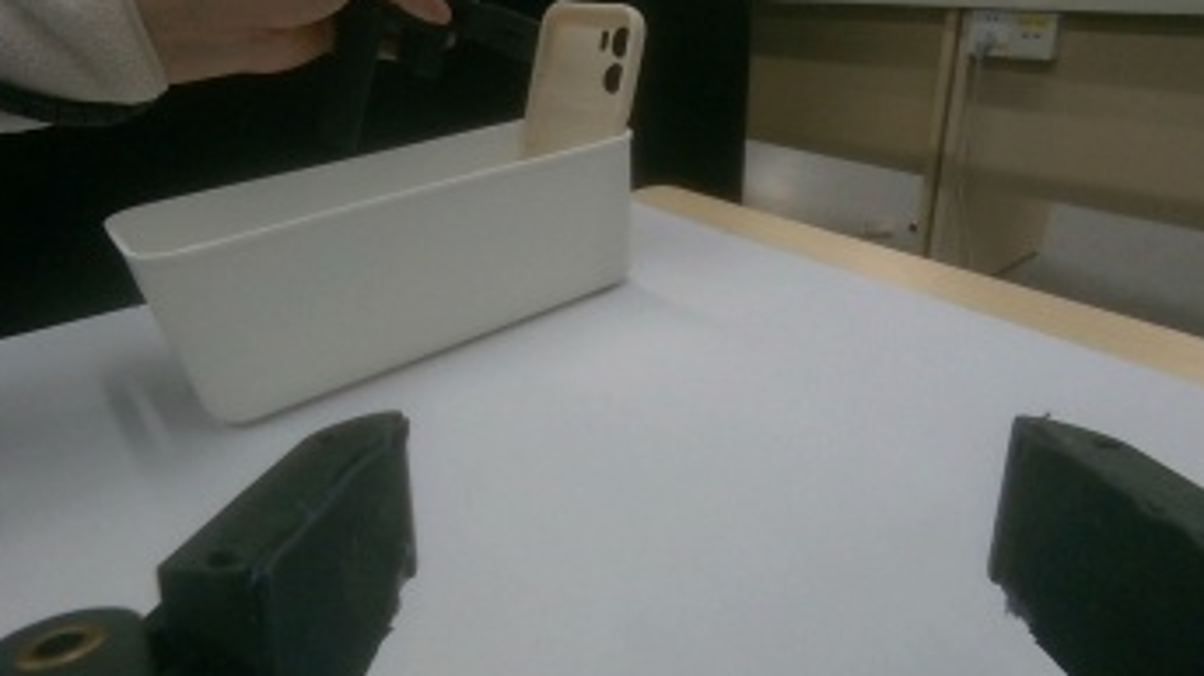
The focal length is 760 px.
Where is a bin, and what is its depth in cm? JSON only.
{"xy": [383, 278], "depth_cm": 39.2}
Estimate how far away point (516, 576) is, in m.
0.28
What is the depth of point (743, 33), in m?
1.39
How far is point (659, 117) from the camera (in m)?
1.33
